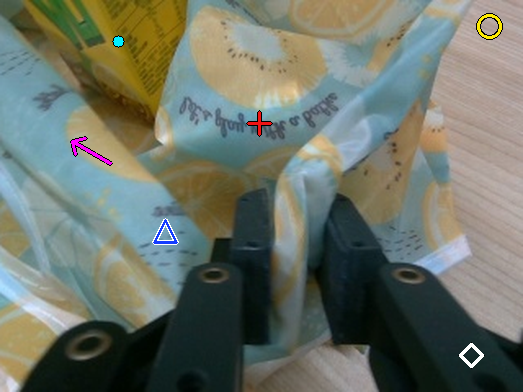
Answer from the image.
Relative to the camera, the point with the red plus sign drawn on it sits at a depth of 0.12 m.
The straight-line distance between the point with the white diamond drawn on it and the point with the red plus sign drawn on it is 0.09 m.
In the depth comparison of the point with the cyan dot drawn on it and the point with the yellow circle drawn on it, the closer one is the point with the cyan dot drawn on it.
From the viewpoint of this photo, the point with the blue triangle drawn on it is 0.10 m away.
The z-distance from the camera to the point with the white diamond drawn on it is 0.05 m.
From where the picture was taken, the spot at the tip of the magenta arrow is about 0.10 m away.
